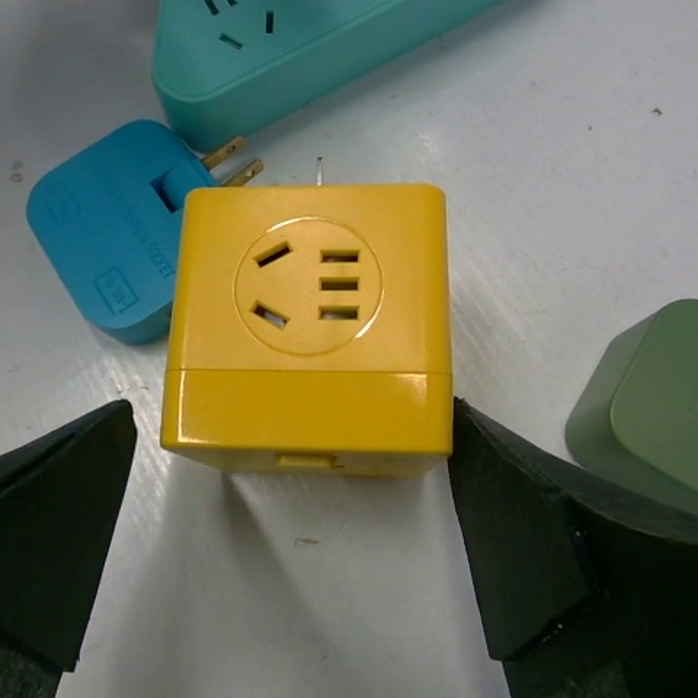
1. If the aim is to nudge the teal power strip so it ends up further from the blue plug, should the gripper contact the teal power strip on its left or right side from the camera's perspective?
Left.
2. A robot reported the blue plug as the more distant object compared with the socket block at 310,359. Was that report accurate?
Yes.
3. If they were matching objects, which would take up fewer pixels in this wrist-camera shot, the teal power strip or the socket block at 310,359?
The teal power strip.
4. If a pan meant to centre the teal power strip went the wrong way, which edge of the view would the teal power strip drift toward, left or right?
Left.
5. In a mirrored copy of this image, which would be further right, the socket block at 310,359 or the blue plug?
The blue plug.
